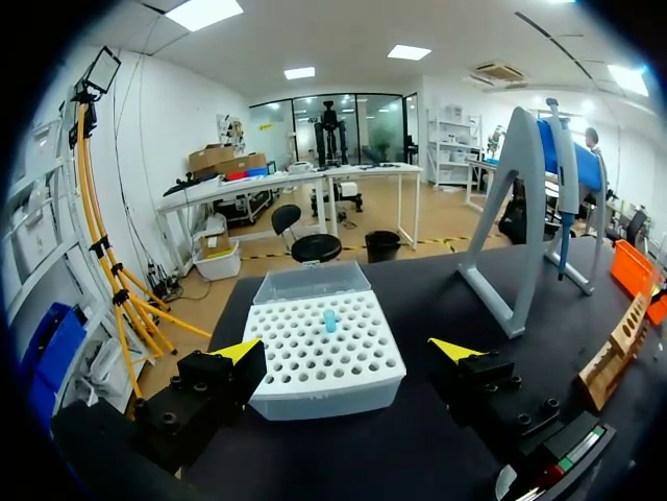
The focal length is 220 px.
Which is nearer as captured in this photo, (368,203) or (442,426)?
(442,426)

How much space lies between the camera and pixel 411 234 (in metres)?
2.27

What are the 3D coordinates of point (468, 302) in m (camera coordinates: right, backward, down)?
(0.182, -0.285, 0.060)

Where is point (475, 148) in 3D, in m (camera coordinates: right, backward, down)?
(2.842, -3.726, -2.442)

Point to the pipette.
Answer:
[563,199]

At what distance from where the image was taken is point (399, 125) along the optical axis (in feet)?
15.67

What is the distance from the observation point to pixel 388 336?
17.6 centimetres

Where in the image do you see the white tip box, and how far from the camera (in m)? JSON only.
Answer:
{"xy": [325, 350], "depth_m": 0.165}

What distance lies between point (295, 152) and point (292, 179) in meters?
4.26

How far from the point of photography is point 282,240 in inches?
91.49

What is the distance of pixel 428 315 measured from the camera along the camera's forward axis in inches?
10.79

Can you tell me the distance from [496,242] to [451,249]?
0.68m

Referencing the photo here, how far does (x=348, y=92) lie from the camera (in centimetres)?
428.0

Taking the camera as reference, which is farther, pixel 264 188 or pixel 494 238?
pixel 494 238

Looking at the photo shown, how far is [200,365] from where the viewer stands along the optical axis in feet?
0.20

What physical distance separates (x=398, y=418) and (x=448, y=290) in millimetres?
211

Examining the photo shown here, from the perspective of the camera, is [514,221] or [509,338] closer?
[509,338]

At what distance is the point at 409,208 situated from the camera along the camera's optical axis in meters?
3.01

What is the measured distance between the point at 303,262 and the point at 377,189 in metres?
3.17
